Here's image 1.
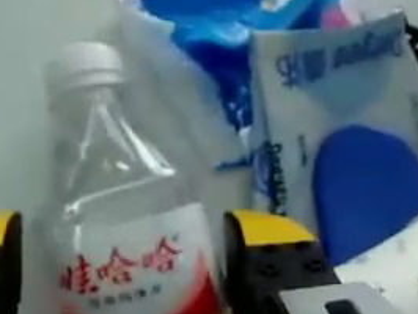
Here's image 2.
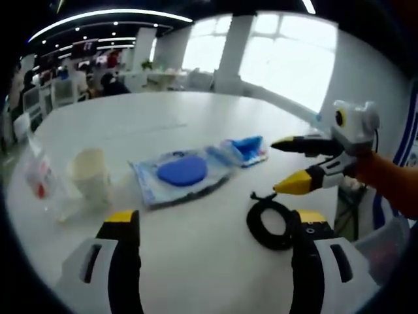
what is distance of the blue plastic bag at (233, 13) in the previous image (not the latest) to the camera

~0.15 m

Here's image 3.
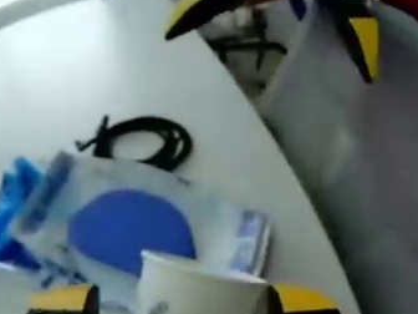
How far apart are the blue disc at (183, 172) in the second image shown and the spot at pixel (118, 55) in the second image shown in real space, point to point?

~5.74 m

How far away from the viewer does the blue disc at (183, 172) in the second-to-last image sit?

~0.27 m

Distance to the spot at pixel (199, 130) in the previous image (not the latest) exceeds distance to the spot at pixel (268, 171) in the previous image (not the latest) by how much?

~0.11 m

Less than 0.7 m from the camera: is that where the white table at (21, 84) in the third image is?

yep

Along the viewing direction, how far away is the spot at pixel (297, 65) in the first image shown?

~0.15 m

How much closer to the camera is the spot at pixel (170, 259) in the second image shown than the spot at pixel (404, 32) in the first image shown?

0.03 m

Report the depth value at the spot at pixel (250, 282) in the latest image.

~0.11 m

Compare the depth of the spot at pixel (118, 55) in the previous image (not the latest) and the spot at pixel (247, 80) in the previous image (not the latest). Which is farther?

the spot at pixel (118, 55) in the previous image (not the latest)

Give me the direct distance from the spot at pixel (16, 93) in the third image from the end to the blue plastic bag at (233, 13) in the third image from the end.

~0.11 m

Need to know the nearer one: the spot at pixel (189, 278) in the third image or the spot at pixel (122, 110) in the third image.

the spot at pixel (189, 278) in the third image

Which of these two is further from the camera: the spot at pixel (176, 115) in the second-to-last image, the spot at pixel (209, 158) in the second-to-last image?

the spot at pixel (176, 115) in the second-to-last image

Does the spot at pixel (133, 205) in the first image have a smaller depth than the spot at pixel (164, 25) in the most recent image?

yep

